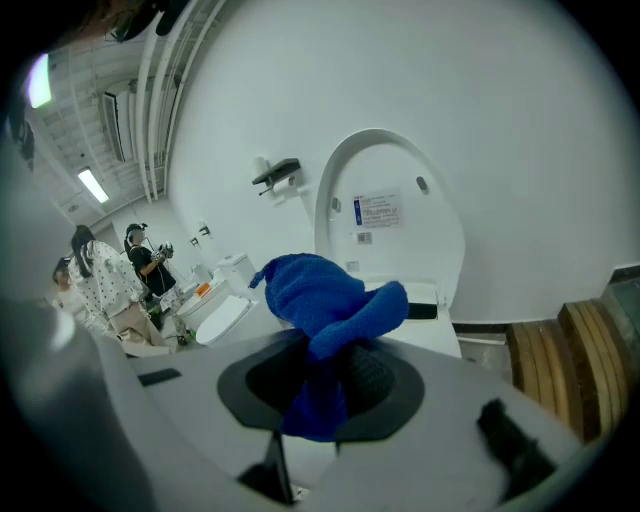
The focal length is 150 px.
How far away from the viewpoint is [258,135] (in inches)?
26.78

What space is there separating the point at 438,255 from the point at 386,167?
0.287m

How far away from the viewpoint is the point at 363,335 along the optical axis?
82mm

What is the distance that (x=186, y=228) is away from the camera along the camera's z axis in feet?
8.275

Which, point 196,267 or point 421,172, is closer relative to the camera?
point 421,172

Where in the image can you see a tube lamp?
[92,184]

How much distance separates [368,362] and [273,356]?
0.158 ft

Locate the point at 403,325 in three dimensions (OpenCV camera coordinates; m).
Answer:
(0.239, 0.207, 0.391)

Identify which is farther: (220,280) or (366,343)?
(220,280)

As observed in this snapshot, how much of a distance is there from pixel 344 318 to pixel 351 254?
42.8 cm

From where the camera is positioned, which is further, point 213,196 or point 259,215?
point 213,196

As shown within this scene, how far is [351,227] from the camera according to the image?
0.485 m

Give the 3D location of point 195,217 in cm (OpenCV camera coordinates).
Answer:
(-195.2, -58.4, 189.1)

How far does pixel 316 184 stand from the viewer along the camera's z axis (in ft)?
2.201

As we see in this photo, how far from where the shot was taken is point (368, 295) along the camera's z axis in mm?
102

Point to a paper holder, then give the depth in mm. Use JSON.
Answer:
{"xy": [280, 176], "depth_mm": 738}

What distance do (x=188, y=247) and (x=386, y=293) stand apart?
430.4 cm

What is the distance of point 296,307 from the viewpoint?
0.324 feet

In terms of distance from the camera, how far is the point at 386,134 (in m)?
0.321
